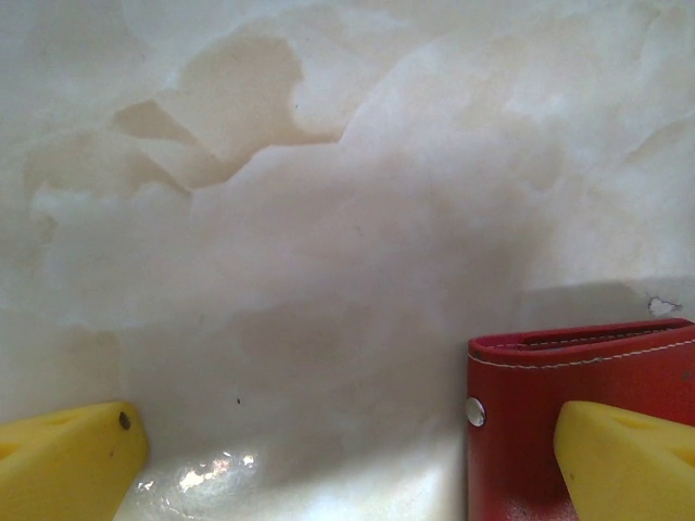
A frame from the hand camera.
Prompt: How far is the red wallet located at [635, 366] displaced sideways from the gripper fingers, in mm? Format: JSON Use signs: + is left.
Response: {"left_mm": -67}

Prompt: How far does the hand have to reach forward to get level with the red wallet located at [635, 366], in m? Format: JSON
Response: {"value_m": 0.008}

